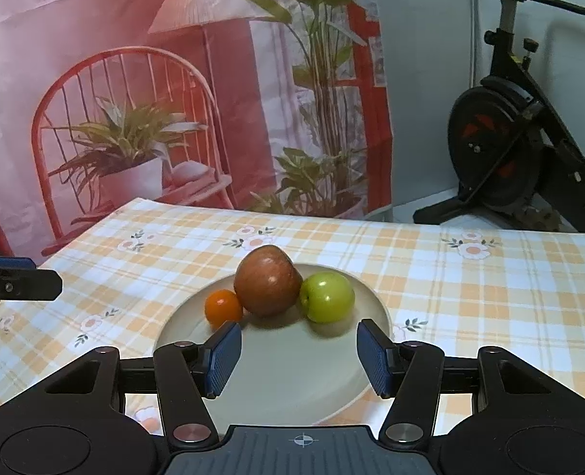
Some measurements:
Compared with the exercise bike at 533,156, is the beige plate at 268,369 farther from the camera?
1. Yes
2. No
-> 2
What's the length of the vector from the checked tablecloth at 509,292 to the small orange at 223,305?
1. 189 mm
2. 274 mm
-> 2
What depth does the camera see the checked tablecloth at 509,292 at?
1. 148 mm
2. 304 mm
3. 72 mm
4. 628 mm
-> 2
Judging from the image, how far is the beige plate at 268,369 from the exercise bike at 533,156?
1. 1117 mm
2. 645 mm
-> 1
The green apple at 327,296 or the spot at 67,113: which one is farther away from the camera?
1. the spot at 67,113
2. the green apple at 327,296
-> 1
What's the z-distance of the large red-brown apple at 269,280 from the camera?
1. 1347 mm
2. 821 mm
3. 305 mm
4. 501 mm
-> 3
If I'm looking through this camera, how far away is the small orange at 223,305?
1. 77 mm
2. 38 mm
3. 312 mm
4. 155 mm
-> 3
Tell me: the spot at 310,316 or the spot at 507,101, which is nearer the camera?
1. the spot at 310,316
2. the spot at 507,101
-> 1
